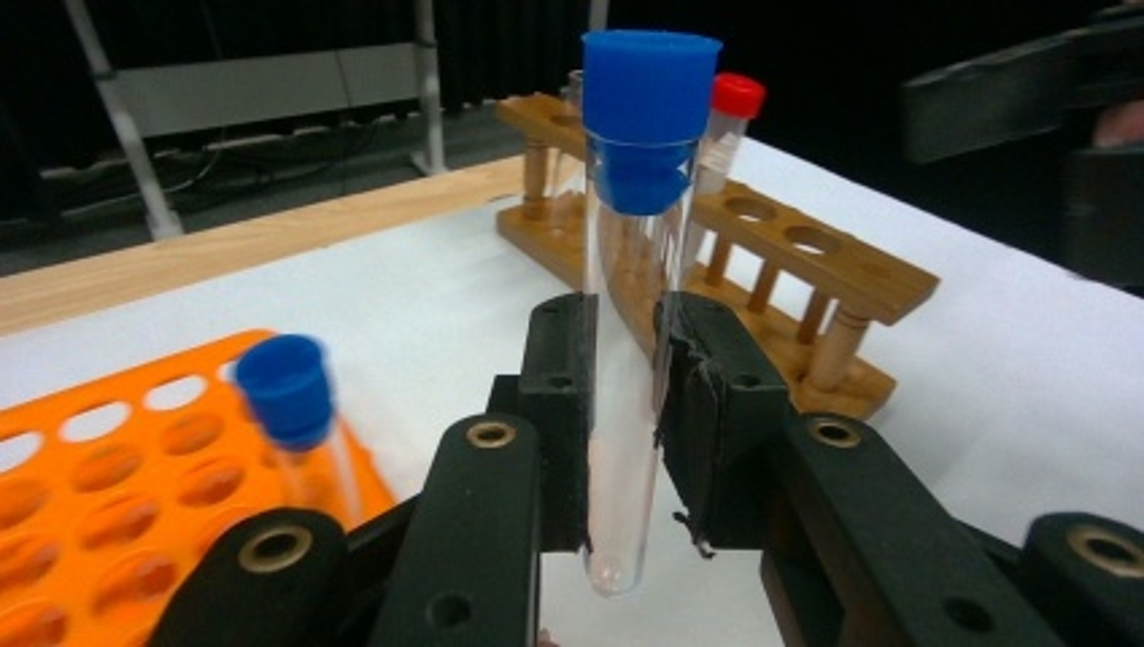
Input: Suppose the blue-capped test tube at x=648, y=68 and the blue cap at x=279, y=370 traded spots. Would the blue-capped test tube then be nearer the camera than the blue cap at x=279, y=370? Format: JSON
Output: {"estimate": "no"}
Input: After flipping this image so left swaps with right, is the blue cap at x=279, y=370 on the right or left? Format: JSON
Output: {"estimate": "right"}
Input: Would the blue-capped test tube need a longer hook than the blue cap at x=279, y=370 to pull it in to the camera? Format: JSON
Output: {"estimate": "no"}
Input: If you covered the half of the photo that doesn't show the blue cap at x=279, y=370, which half would stay visible, right or left? Format: JSON
Output: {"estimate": "left"}
